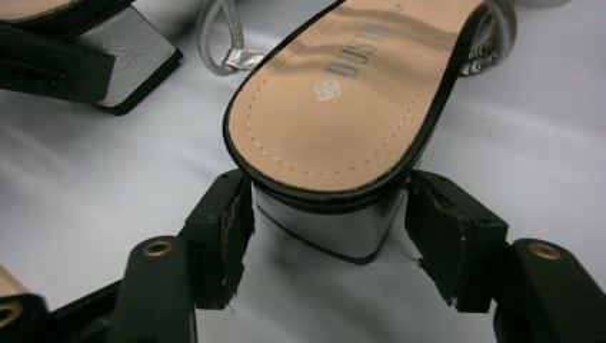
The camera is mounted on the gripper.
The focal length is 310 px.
does pixel column 483, row 155 sit further than 30 centimetres away from the lens
No.

The silver heel block at column 332, row 229 is how far from pixel column 483, row 155 in centimetres? Reply in plain English.
In the real scene, pixel column 483, row 155 and the silver heel block at column 332, row 229 are separated by 7.8 centimetres, point to point.

Which is farther from the spot the photo was taken from, the silver heel block at column 332, row 229 or pixel column 15, row 220? Reply in plain English.
As for the silver heel block at column 332, row 229 and pixel column 15, row 220, the farther away is pixel column 15, row 220.

